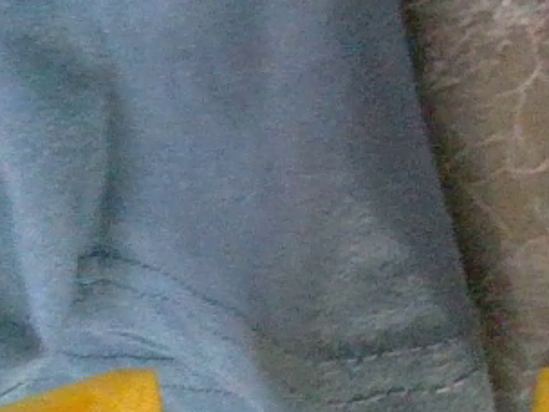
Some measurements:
If you measured from the camera, how much farther would the surface at (405, 389) be than the surface at (470, 15) in centimeters? 2.3
Quick one: depth of the surface at (488, 205) in centimeters? 8.4
Between the surface at (470, 15) and the surface at (130, 67), what's the distance in centimeters? 4.8
Of the surface at (279, 80) and the surface at (47, 196), which one is farther from the camera? surface at (47, 196)
The surface at (130, 67) is how far from the camera in centimeters? 9.9
What distance separates the surface at (199, 22) from the camera in centimeters? 8.8
need distance the surface at (199, 22) to the surface at (47, 196)
Use centimeters. 4.2
